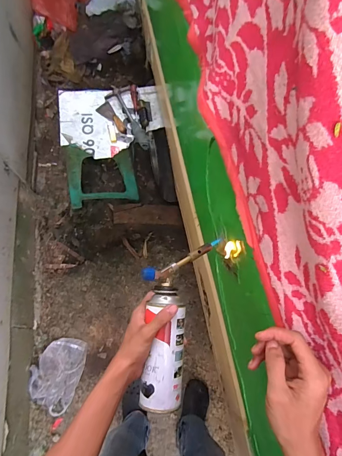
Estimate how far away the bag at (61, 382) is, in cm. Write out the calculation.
Edge pixels: (79, 339), (50, 416)
Actual size across the view ≈ 33.3 cm
Apparent size = √((79 - 50)² + (416 - 339)²) = 82 px
Focal length ≈ 300 px
Distance = focal length × actual size / apparent size = 300 × 33.3 / 82 = 121.8 cm
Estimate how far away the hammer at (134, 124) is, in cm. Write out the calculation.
Edge pixels: (114, 86), (146, 150)
Actual size across the view ≈ 25.6 cm
Apparent size = √((146 - 114)² + (150 - 86)²) = 72 px
Distance = focal length × actual size / apparent size = 300 × 25.6 / 72 = 106.7 cm
